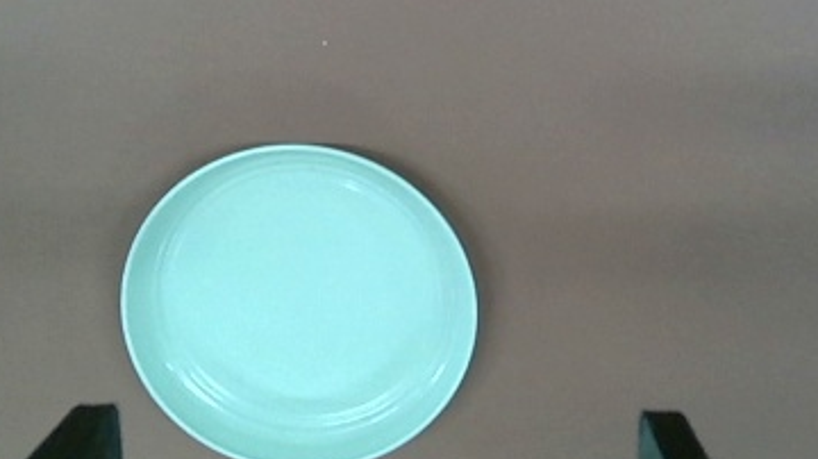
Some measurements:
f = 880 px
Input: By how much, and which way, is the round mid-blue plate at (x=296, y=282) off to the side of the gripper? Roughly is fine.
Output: Left: 72 millimetres
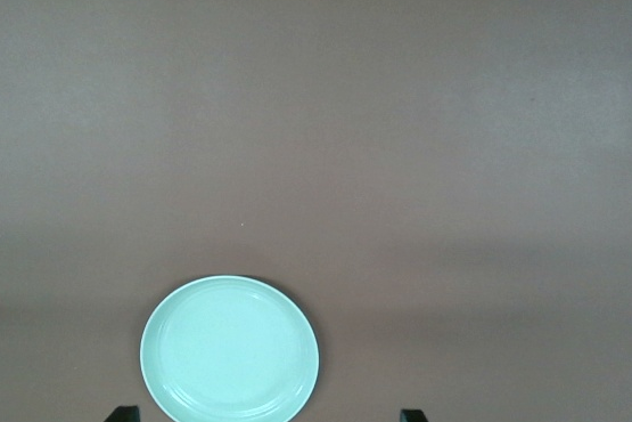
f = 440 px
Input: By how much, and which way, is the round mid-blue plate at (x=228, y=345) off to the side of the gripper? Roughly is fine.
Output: Left: 72 millimetres
